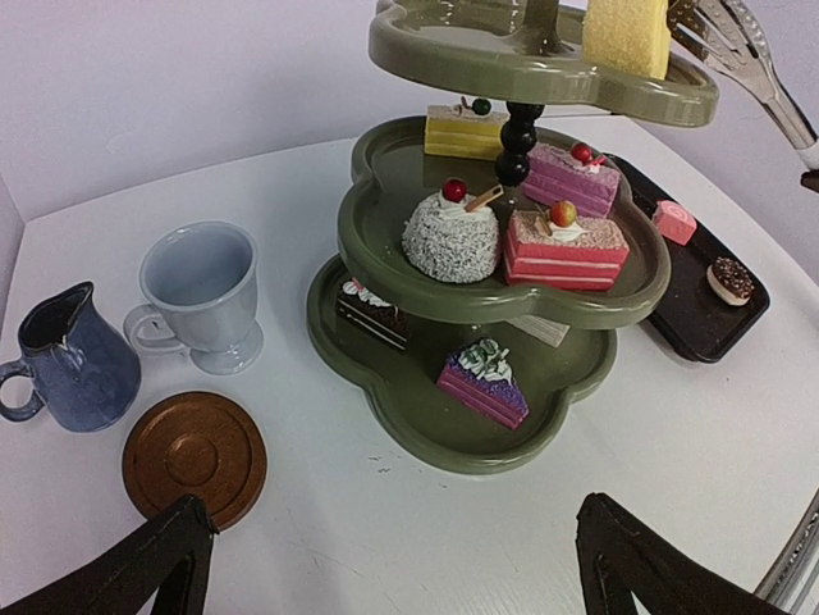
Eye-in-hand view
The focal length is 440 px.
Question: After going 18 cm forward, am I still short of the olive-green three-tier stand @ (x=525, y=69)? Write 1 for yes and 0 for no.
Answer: 0

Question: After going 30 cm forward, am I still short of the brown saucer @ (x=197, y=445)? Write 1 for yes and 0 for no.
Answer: 0

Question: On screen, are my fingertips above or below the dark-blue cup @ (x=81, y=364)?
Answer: below

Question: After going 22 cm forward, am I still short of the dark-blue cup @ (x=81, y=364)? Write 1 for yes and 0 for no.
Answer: 0

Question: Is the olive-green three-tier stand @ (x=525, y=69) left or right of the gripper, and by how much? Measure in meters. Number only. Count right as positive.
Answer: 0.048

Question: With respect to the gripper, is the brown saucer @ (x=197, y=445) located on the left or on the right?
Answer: left

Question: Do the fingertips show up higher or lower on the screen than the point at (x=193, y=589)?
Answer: higher

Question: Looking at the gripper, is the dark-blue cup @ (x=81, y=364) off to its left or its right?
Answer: left

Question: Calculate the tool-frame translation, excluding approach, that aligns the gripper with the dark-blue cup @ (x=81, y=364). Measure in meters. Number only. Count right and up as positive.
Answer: [-0.227, -0.062]

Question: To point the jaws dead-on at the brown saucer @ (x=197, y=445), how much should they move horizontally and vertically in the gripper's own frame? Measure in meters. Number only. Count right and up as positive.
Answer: [-0.145, -0.127]

